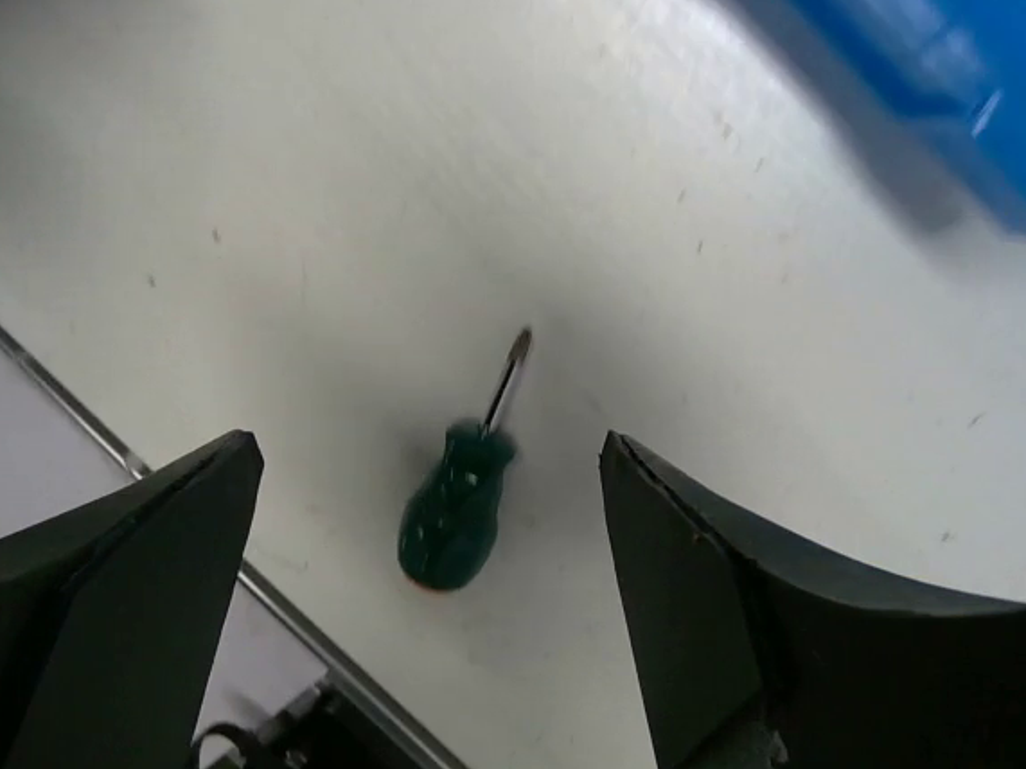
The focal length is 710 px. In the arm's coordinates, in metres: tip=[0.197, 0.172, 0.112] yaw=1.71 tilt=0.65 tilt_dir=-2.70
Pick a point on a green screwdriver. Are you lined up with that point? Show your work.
Green screwdriver: pixel (448, 530)
Spot straight below the gripper: (506, 342)
Error right in the image ≈ -0.014 m
Error up in the image ≈ -0.061 m
Image right, in the arm's axes = (cos(yaw), sin(yaw)) = (cos(1.71), sin(1.71)) = (-0.139, 0.990)
Image up, in the arm's axes = (-sin(yaw), cos(yaw)) = (-0.990, -0.139)
Move = error right × image right + error up × image up = -0.014 × (-0.139, 0.990) + (-0.061) × (-0.990, -0.139) = (0.062, -0.005) m
Target = tip + move = (0.197, 0.172) + (0.062, -0.005) = (0.259, 0.167) m
Length of the move = √(0.062² + (-0.005)²) = 0.062 m
Lined up (within 0.02 m)? 0.062 ≥ 0.02, so no
